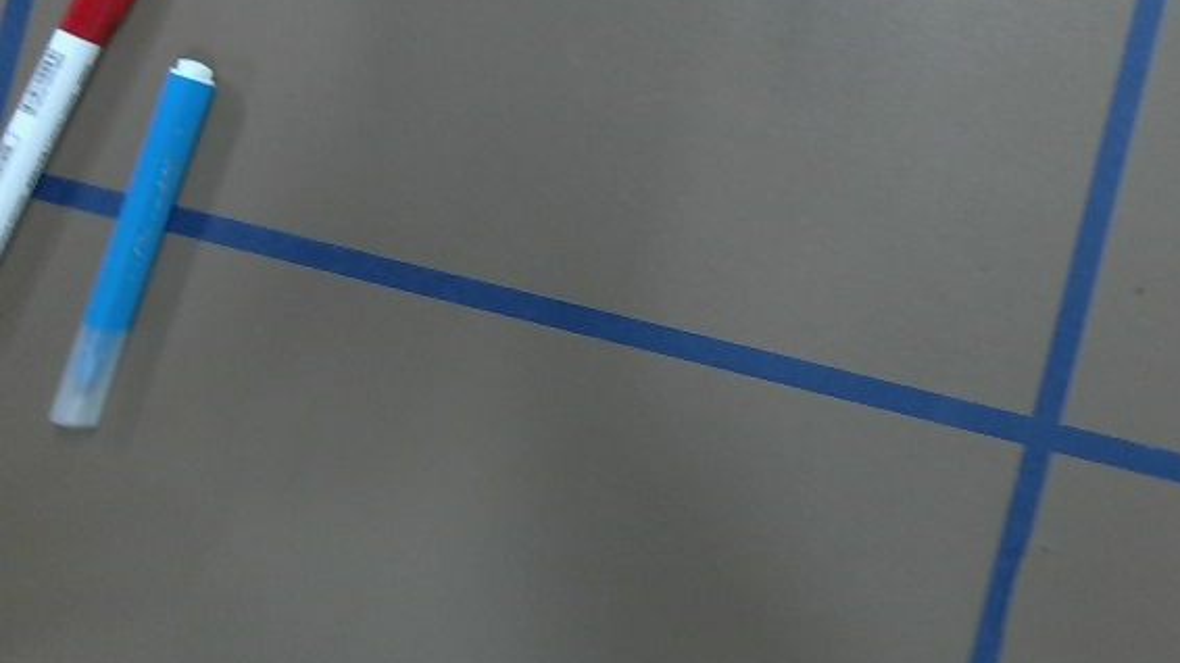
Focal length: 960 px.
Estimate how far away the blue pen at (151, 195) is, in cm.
33.3
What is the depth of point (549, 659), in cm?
33.7
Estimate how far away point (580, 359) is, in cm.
34.1
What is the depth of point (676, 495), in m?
0.338
